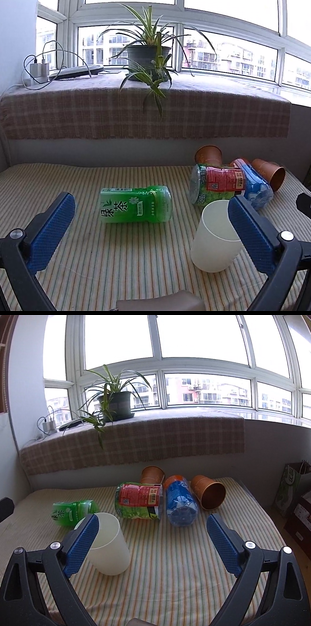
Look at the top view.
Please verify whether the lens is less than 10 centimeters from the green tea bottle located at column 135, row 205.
no
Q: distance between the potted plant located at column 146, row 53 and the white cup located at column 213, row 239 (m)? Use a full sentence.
The distance from the potted plant located at column 146, row 53 to the white cup located at column 213, row 239 is 0.511 meters.
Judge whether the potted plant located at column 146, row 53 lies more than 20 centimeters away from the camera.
yes
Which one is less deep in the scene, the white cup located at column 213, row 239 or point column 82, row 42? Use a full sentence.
Depth-wise, of the white cup located at column 213, row 239 and point column 82, row 42, the nearer is the white cup located at column 213, row 239.
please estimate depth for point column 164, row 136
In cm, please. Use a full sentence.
Relative to the camera, point column 164, row 136 sits at a depth of 49.6 centimeters.
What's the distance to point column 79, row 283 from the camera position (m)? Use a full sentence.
Point column 79, row 283 lies at roughly 0.202 meters from the camera.
